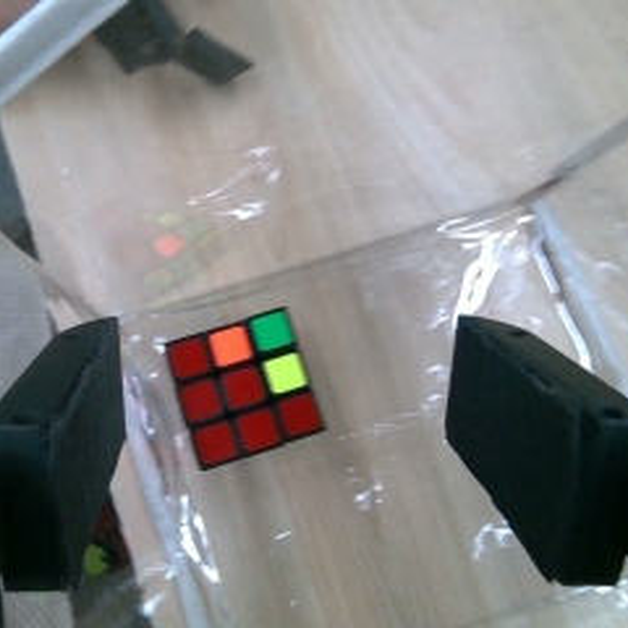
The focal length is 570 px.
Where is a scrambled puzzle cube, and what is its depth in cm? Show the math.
Pixel: (236, 365)
Endpoints: (180, 408), (305, 368)
Size in the image = √((305 − 180)² + (408 − 368)²) = 131 px
True size ≈ 5.6 cm
Depth = focal length × true size / size in the image = 570 × 5.6 / 131 = 24.4 cm
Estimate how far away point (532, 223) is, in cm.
29.8
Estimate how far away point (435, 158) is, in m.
0.31
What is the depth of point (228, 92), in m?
0.32
